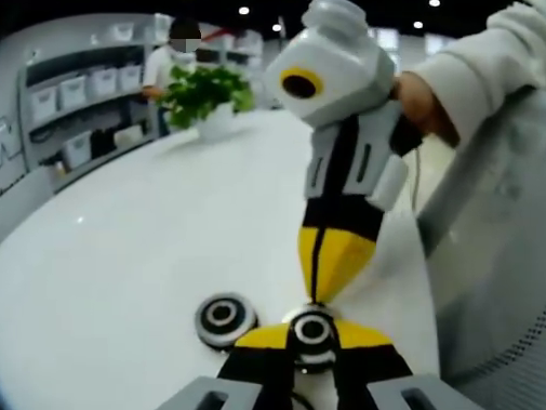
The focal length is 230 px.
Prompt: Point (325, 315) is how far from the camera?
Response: Somewhere near 0.126 m.

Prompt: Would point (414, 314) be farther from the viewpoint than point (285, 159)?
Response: nope

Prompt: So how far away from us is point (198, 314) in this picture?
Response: About 0.137 m from the camera.

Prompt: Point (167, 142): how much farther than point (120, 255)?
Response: I'd say 0.802 m.

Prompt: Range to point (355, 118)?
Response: The depth is 0.145 m.

